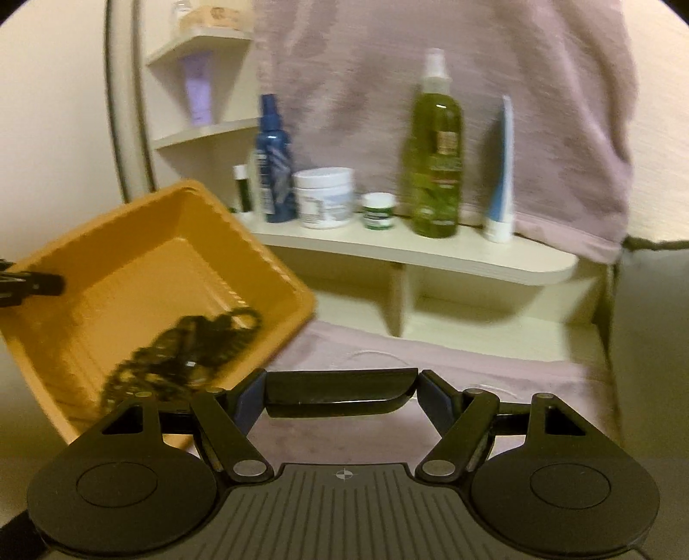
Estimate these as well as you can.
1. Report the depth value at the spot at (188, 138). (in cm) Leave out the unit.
31.5
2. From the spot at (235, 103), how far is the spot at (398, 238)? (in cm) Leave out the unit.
30.0
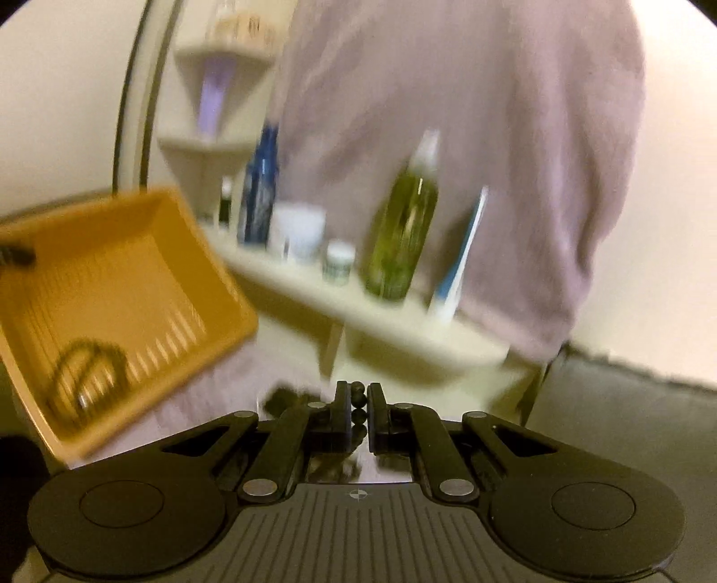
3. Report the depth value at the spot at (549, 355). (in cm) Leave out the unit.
32.5
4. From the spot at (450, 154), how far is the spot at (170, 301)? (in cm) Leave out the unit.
35.0
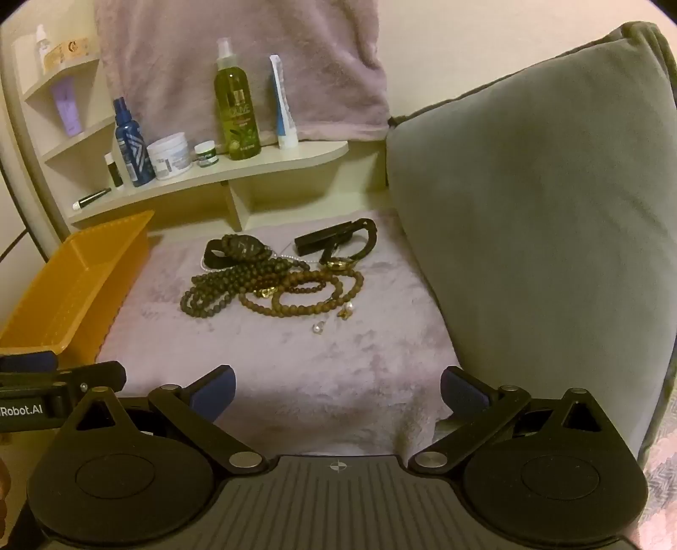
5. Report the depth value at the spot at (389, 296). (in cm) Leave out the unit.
31.4
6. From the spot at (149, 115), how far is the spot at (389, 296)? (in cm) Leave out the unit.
44.6
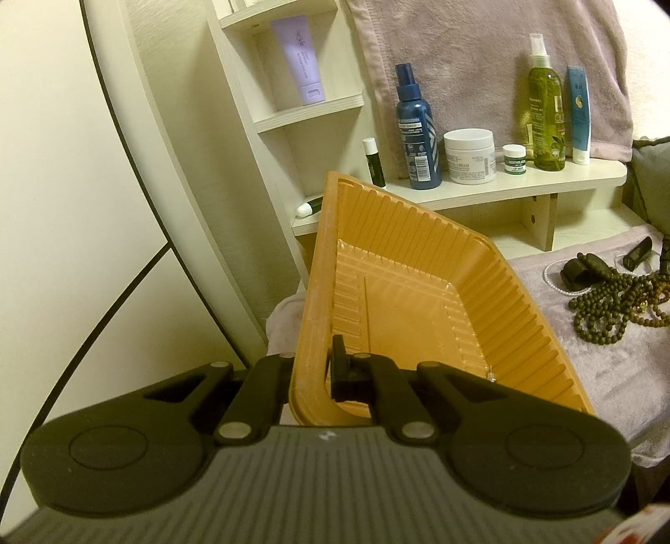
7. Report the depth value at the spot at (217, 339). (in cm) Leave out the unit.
52.9
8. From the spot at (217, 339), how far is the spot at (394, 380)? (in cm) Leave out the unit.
51.1
